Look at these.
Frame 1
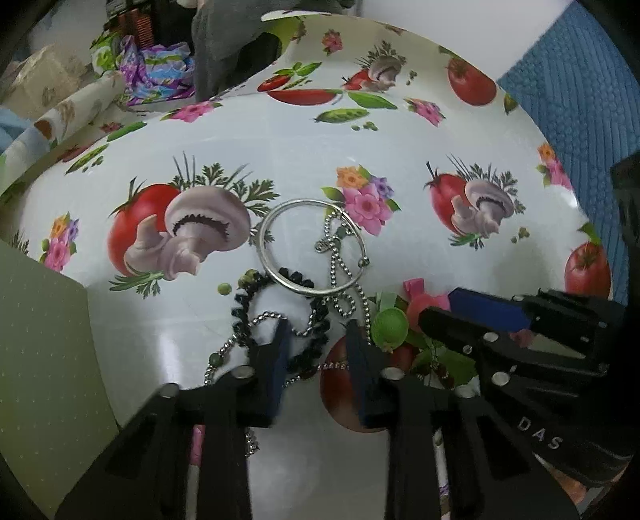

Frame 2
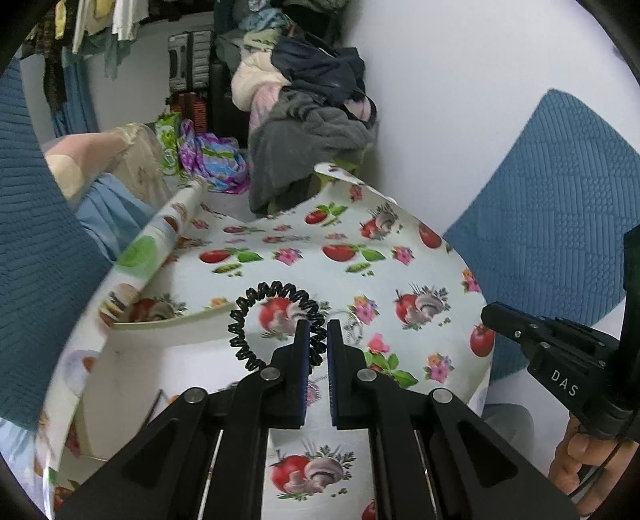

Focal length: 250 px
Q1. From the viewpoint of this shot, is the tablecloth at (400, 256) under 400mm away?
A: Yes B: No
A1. B

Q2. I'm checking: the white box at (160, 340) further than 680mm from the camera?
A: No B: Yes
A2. A

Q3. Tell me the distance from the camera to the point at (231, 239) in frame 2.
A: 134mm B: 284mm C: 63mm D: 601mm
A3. D

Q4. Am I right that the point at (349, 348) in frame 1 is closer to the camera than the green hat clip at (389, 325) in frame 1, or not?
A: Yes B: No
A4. A

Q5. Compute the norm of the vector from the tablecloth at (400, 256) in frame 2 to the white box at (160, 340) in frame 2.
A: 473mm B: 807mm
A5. A

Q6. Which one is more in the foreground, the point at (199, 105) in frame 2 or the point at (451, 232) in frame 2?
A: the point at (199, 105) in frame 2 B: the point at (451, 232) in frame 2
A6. B

